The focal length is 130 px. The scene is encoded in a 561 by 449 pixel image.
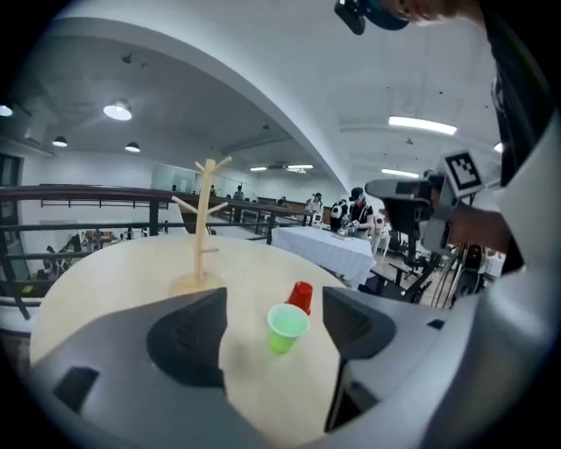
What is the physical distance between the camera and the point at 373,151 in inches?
137.74

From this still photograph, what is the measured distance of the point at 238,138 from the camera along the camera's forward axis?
455.2 cm

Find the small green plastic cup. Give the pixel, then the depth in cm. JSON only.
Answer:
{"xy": [286, 326], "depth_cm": 21.8}

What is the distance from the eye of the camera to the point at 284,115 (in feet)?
4.393

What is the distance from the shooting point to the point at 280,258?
0.674 meters

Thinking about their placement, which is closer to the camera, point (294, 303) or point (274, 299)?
point (294, 303)

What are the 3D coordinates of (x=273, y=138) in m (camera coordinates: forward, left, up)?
(4.146, 0.218, 2.988)

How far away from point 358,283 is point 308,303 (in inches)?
38.39

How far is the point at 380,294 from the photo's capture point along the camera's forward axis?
81.0cm

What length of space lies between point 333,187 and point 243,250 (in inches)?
228.09

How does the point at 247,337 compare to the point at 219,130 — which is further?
the point at 219,130

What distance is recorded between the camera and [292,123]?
4.866 feet

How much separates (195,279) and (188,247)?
32.5 cm

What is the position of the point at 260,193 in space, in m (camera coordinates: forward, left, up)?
(6.614, 0.948, 1.589)

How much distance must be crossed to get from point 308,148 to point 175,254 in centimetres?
243.1

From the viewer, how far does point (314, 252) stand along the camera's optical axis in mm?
1227

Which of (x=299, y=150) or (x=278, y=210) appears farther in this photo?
(x=299, y=150)

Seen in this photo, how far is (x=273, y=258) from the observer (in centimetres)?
65.6
